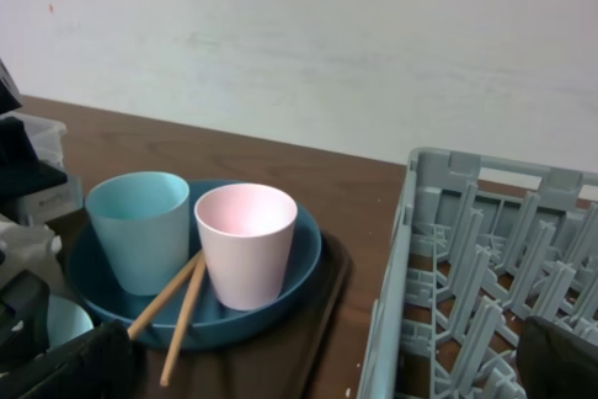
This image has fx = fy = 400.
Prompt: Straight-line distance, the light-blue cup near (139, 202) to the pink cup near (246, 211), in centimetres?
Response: 9.1 centimetres.

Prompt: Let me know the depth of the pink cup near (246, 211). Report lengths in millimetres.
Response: 327 millimetres.

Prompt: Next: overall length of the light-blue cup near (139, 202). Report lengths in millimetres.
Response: 99 millimetres.

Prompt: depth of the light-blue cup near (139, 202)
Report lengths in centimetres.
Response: 33.2 centimetres.

